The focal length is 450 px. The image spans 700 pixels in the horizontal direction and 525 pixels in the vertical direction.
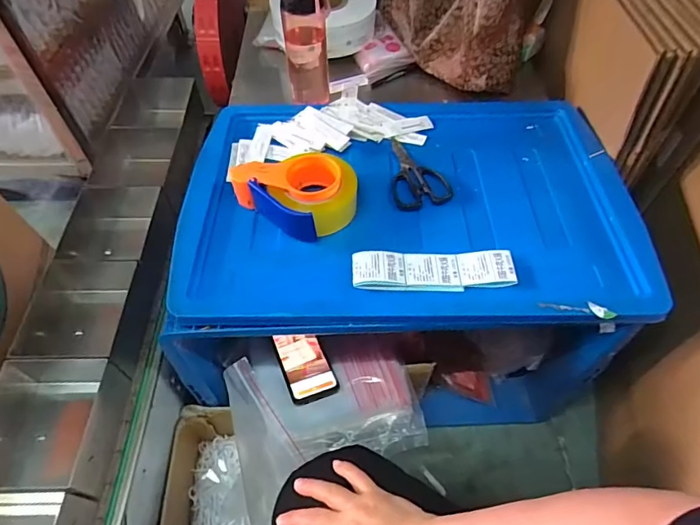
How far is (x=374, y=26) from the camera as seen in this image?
1.009 metres

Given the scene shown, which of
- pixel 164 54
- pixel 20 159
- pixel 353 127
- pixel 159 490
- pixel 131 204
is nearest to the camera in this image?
pixel 159 490

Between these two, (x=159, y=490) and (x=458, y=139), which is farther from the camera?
(x=458, y=139)

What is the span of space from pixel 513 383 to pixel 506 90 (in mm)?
588

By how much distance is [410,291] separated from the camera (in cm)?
58.7

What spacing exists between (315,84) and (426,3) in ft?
1.016

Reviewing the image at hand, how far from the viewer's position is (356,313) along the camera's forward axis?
1.850ft

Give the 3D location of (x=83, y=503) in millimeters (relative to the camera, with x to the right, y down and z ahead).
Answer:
(-310, 280, 529)

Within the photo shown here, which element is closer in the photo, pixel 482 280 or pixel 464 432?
pixel 482 280

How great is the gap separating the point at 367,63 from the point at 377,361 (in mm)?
607

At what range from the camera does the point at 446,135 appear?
0.799 meters

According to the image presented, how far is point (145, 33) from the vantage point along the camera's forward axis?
147.0cm

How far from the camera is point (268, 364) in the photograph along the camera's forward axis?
74.8 centimetres

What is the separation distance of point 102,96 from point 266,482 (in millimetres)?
1098

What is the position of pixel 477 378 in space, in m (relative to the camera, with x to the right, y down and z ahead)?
(0.245, 0.223, 0.874)

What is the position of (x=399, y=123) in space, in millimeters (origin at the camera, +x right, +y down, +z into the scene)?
(88, -247, 804)

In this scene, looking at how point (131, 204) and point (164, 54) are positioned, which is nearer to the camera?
point (131, 204)

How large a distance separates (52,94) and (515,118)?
962mm

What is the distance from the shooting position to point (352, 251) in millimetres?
631

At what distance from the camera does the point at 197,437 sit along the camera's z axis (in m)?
0.847

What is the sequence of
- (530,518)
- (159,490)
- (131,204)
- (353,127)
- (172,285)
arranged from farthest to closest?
(131,204) → (353,127) → (159,490) → (172,285) → (530,518)

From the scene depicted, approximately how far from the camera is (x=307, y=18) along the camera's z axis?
0.738 m

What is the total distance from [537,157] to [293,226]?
1.432 ft
